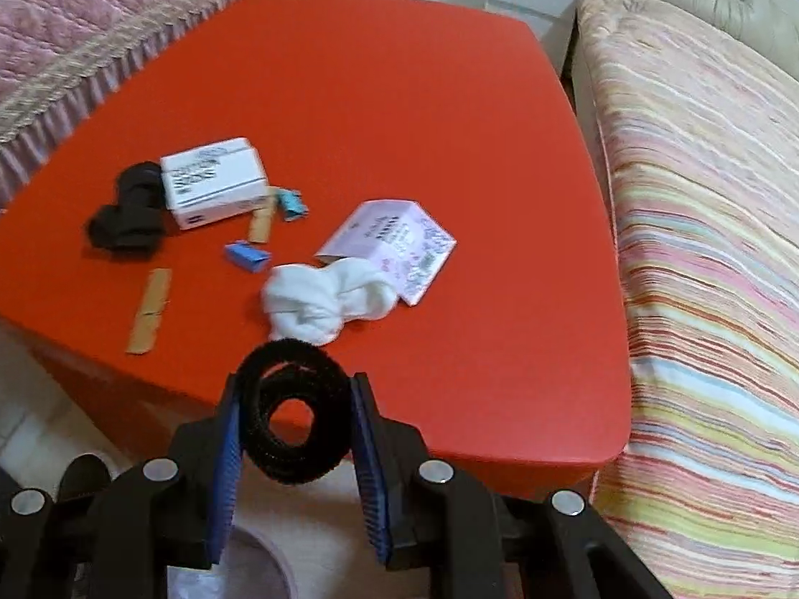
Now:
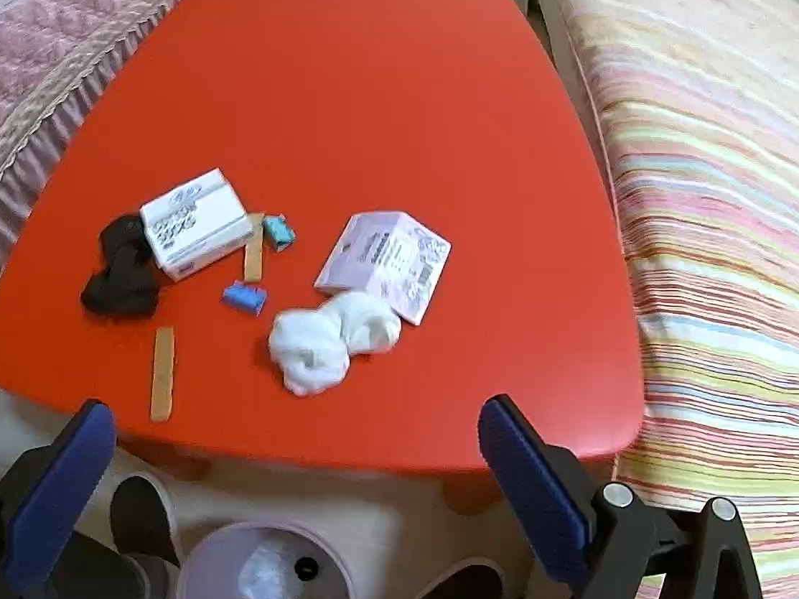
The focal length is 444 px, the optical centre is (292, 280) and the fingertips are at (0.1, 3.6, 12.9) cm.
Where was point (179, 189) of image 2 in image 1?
[203, 148]
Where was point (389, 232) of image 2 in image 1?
[398, 216]
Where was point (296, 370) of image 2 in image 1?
[286, 323]
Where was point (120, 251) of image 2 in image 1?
[134, 191]
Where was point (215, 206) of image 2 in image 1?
[236, 166]
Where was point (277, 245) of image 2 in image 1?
[287, 215]
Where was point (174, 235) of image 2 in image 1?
[191, 183]
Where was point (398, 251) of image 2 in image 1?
[404, 234]
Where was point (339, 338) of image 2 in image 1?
[335, 297]
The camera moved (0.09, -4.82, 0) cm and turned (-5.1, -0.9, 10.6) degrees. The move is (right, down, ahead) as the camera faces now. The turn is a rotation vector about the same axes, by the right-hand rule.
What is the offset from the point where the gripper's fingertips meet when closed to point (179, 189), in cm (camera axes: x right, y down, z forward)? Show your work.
Same point in image 1: (203, 148)
Lens distortion: small
Without the rotation = (203, 148) rotated by (5.1, 0.9, -10.6) degrees = (181, 123)
Parallax in y = 123 − 189 = -66 px
Pixels from centre = 123 − 280 = -157 px
Depth = (focal length × move down − pixels from centre × move ahead) ÷ parallax = (444 × (-4.82) − (-157) × 0) ÷ (-66) = (-2140.08 − 0) ÷ (-66) = -2140.08 ÷ (-66) = 32.4 cm
Right of the camera ≈ -8.6 cm
Down from the camera ≈ -6.8 cm
Offset = (right, down, depth) − fingertips = (-8.6, -6.8, 32.4) − (0.1, 3.6, 12.9) = (-8.7, -10.4, 19.5) cm
Between the fingers? no
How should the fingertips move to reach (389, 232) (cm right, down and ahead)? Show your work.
Same point in image 1: (398, 216)
Lens distortion: small
Without the rotation = (398, 216) rotated by (5.1, 0.9, -10.6) degrees = (390, 155)
Parallax in y = 155 − 232 = -77 px
Pixels from centre = 155 − 280 = -125 px
Depth = (focal length × move down − pixels from centre × move ahead) ÷ parallax = (444 × (-4.82) − (-125) × 0) ÷ (-77) = (-2140.08 − 0) ÷ (-77) = -2140.08 ÷ (-77) = 27.8 cm
Right of the camera ≈ 6.2 cm
Down from the camera ≈ -3.1 cm
Offset = (right, down, depth) − fingertips = (6.2, -3.1, 27.8) − (0.1, 3.6, 12.9) = (6.1, -6.7, 14.9) cm
Between the fingers? no
